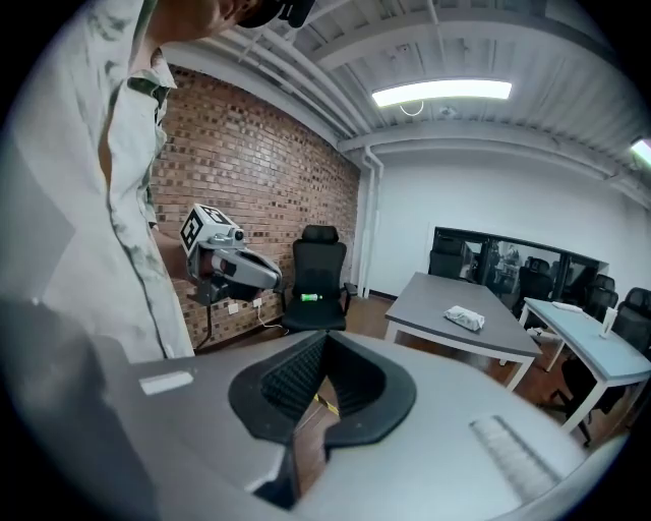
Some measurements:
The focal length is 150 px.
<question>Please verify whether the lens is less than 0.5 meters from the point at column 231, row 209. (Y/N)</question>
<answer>N.</answer>
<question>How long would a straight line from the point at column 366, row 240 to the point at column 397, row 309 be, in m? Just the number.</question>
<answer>1.81</answer>
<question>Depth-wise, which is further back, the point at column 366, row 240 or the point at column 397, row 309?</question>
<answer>point at column 366, row 240</answer>
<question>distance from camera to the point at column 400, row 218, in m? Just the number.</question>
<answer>2.27</answer>
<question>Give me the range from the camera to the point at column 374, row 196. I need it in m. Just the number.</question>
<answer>2.36</answer>
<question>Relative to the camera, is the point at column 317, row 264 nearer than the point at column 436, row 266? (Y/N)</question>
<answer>Y.</answer>
